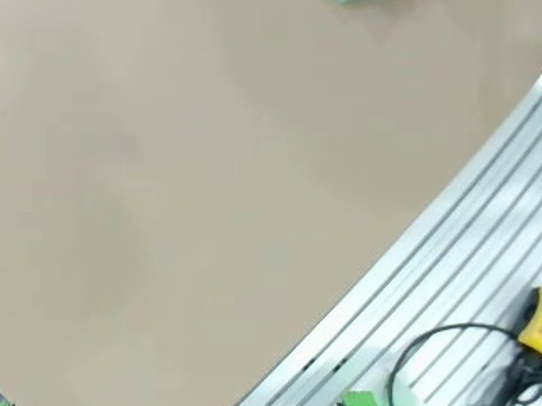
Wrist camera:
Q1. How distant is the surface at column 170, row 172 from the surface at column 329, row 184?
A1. about 16.4 cm

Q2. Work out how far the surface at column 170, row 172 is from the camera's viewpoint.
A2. about 62.7 cm

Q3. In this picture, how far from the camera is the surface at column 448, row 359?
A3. about 76.6 cm

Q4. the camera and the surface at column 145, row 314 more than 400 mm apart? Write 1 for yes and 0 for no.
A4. 1

